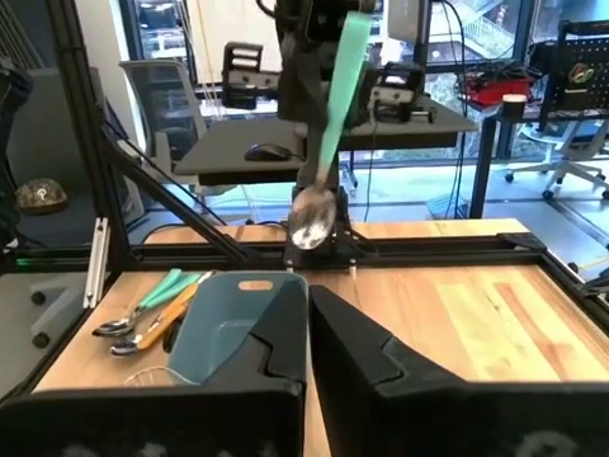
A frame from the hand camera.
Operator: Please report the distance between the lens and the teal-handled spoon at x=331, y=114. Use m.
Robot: 0.329
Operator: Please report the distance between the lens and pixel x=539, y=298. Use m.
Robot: 0.628
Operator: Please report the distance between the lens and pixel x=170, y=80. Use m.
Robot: 2.068
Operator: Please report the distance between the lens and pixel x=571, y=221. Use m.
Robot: 2.789
